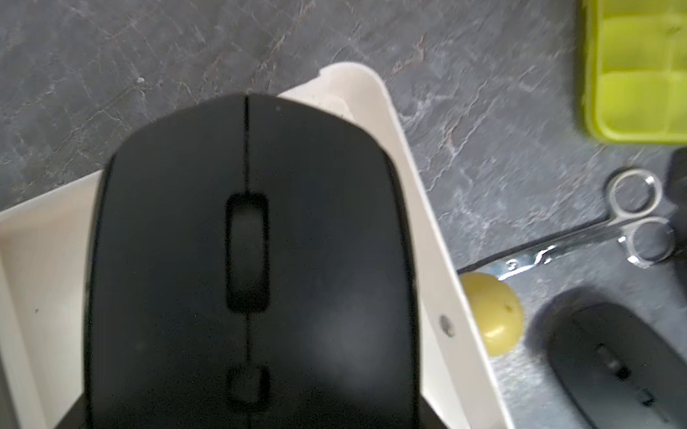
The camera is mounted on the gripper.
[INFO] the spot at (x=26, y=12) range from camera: 0.236 meters.
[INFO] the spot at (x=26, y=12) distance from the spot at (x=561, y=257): 0.361 meters.
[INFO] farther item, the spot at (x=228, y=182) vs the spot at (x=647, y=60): The spot at (x=647, y=60).
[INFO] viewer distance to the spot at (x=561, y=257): 0.291 meters.
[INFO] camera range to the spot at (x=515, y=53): 0.275 meters.
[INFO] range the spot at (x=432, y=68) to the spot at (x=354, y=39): 0.048 meters.
